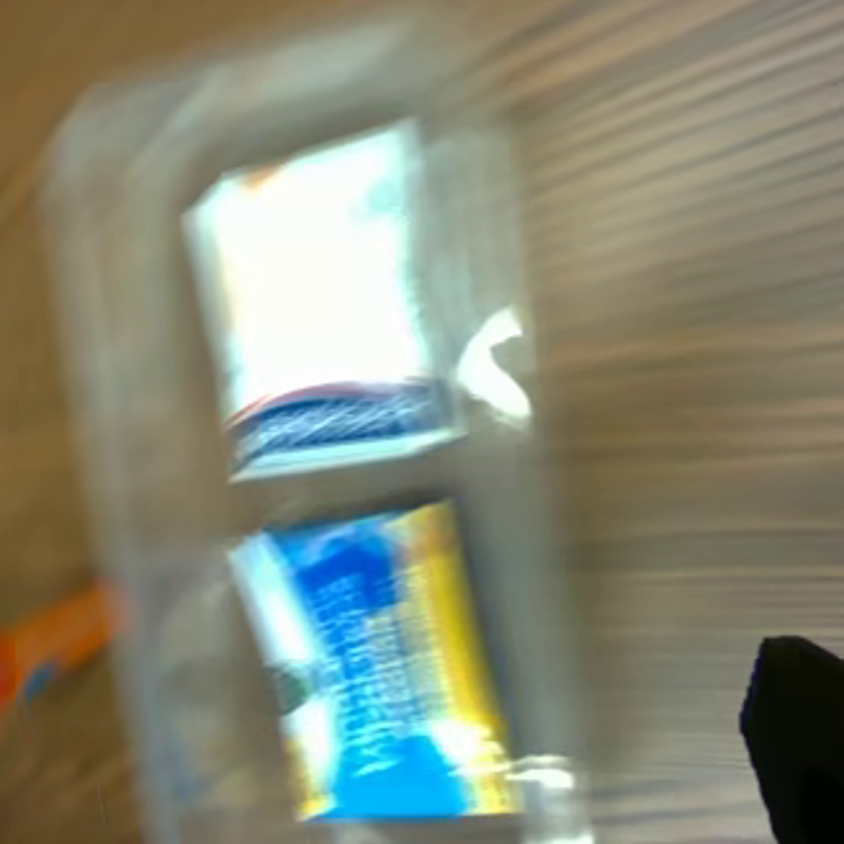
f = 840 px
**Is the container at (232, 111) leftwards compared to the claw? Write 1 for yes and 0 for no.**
1

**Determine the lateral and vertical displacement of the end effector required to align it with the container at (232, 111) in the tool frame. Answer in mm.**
45mm left / 28mm up

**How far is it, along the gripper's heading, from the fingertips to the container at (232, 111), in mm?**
289mm

